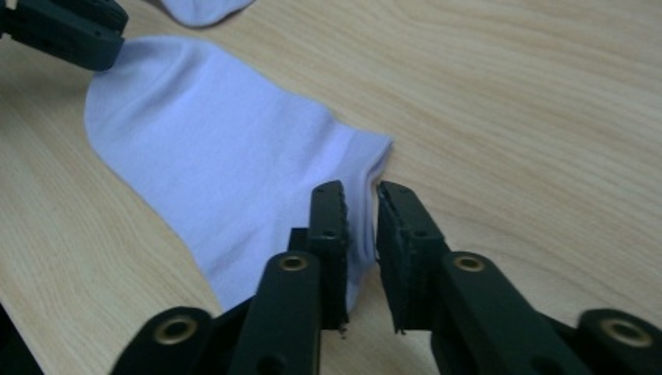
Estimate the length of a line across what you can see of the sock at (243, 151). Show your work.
True span ≈ 8.6 cm
Endpoints: (192, 250), (277, 88)
Span in the image = √((277 − 192)² + (250 − 88)²) = 183 px
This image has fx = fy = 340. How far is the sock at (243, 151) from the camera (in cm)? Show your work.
Depth = focal length × true span ÷ span in the image = 340 × 8.6 ÷ 183 = 16.0 cm
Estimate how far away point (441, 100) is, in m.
0.155
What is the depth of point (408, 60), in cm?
16.8
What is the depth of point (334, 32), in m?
0.183
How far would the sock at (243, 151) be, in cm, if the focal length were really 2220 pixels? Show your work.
Depth = focal length × true span ÷ span in the image = 2220 × 8.6 ÷ 183 = 104.3 cm
